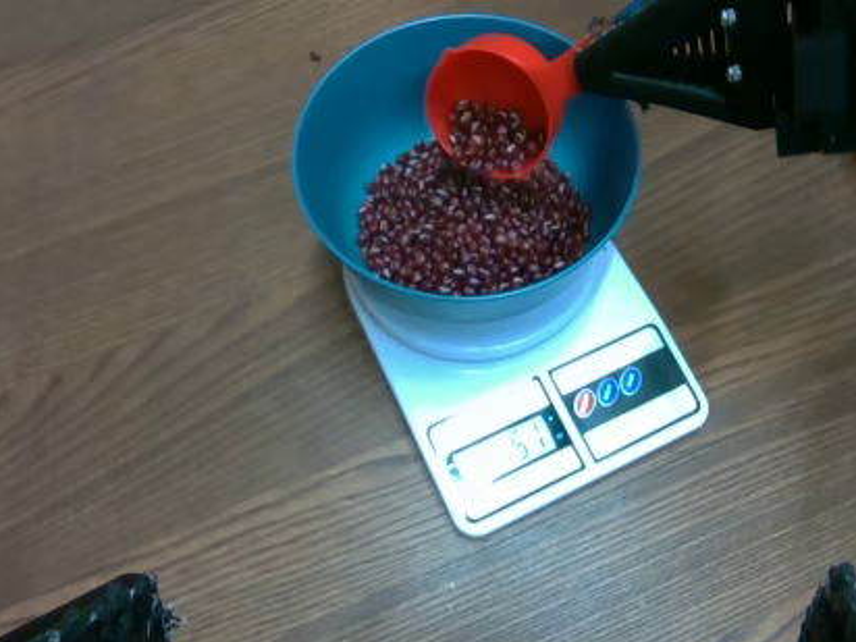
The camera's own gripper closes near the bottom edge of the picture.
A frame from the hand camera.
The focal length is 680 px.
what's the forward distance to the red-orange scoop from the fingertips along the gripper's axis -> 10.1in
Could you work out the full three-part move from my fingertips to the blue bowl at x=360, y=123? -> left: 2.9in, up: 1.4in and forward: 12.5in
Which side of the fingers is the white scale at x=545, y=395 on, and how far over? -> right: 1.1in
Shift needed to aim at the red-orange scoop, excluding any forward motion? -> right: 0.0in and up: 2.4in
Along the approach direction, how far is the white scale past the fingertips? -> 10.0in
